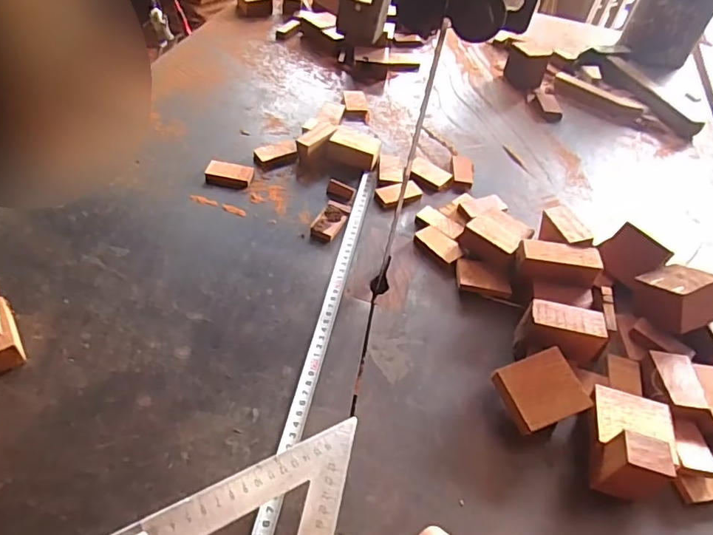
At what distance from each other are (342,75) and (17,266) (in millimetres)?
571

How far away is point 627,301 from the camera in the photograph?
561mm

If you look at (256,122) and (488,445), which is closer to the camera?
(488,445)

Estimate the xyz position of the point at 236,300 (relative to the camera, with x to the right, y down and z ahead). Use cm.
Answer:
(-11.9, 3.2, 50.7)

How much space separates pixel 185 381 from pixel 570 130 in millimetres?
686

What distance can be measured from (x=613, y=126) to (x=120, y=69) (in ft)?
2.894

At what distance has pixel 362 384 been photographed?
466mm

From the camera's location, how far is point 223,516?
0.326m

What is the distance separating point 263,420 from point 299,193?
29.4 centimetres

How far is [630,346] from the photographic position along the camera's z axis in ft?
1.712

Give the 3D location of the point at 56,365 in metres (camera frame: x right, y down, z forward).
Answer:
(-0.260, 0.085, 0.435)

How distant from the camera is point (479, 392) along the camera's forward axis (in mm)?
474

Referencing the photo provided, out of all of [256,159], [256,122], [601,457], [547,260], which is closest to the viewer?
[601,457]

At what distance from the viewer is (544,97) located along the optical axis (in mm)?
860

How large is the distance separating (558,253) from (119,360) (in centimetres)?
43.2

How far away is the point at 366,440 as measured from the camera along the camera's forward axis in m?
0.432

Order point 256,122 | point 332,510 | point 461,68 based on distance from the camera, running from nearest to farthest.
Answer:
point 332,510 < point 256,122 < point 461,68

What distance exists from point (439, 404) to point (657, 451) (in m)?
0.163

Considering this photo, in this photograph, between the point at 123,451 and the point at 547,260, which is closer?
the point at 123,451

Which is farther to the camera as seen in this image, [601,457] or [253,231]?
[253,231]

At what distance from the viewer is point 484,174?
72.0 centimetres

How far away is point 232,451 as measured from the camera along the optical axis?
0.409m

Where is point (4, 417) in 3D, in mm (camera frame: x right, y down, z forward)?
(-282, 120, 400)
